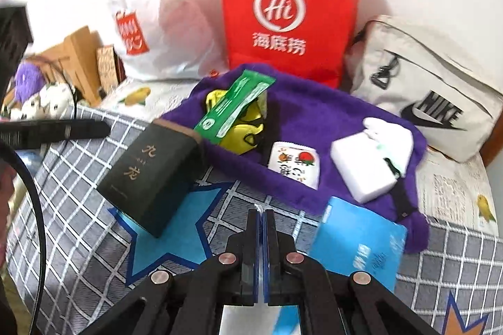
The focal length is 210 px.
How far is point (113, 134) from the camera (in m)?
0.304
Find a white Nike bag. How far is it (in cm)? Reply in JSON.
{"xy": [430, 91], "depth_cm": 25.3}
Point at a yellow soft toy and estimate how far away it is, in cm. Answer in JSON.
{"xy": [242, 130], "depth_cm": 26.6}
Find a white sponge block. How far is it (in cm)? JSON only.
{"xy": [367, 164], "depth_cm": 23.0}
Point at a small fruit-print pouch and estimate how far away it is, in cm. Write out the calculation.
Location: (294, 164)
Edges: (271, 150), (319, 171)
Span in the image = √((319 - 271)² + (171 - 150)²) = 52 px
Physical span ≈ 6.9 cm
Depth = focal length · physical span / span in the image = 210 · 6.9 / 52 = 27.9 cm
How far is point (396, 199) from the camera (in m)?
0.215
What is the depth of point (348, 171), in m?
0.238
